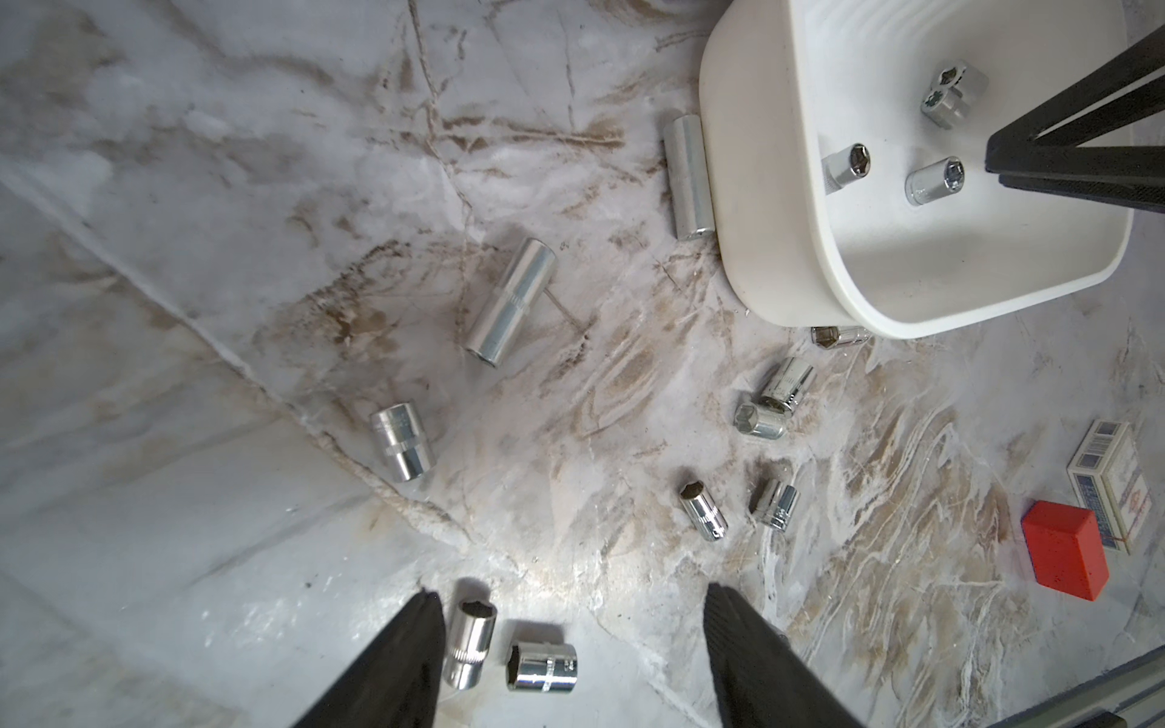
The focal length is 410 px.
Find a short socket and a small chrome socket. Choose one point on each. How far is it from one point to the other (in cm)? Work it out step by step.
Short socket: at (398, 431), depth ≈ 14.1 cm
Small chrome socket: at (932, 183), depth ≈ 23.9 cm
Difference across the image ≈ 29.6 cm
Depth difference = 23.9 - 14.1 = 9.8 cm
Distance = √(difference across the image² + depth difference²) = √(29.6² + 9.8²) = 31.2 cm
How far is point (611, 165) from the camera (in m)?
0.183
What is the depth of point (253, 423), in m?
0.137
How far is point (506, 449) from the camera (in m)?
0.168
